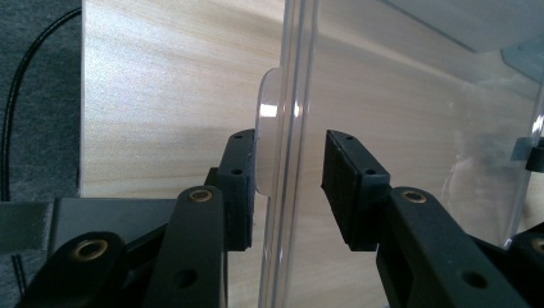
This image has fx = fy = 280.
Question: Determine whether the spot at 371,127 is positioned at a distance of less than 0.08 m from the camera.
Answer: nope

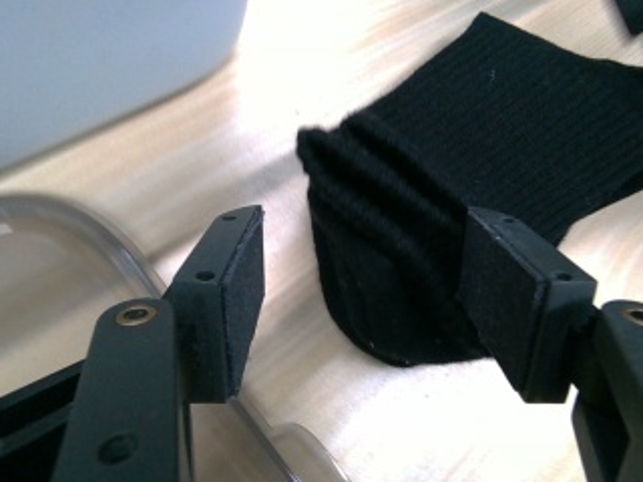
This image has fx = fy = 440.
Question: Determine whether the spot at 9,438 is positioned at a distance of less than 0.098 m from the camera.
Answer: yep

